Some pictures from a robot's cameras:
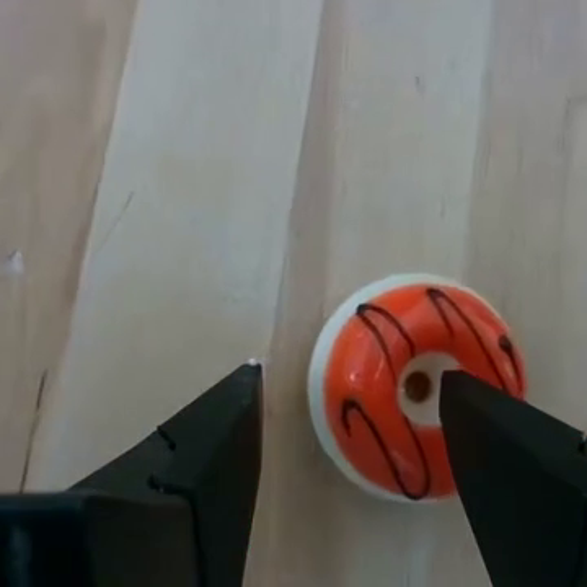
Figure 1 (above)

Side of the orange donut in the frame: right.
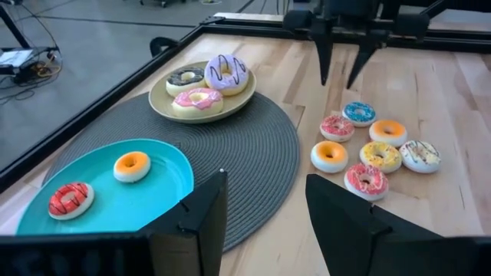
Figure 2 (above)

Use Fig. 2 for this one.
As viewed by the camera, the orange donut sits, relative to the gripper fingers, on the left.
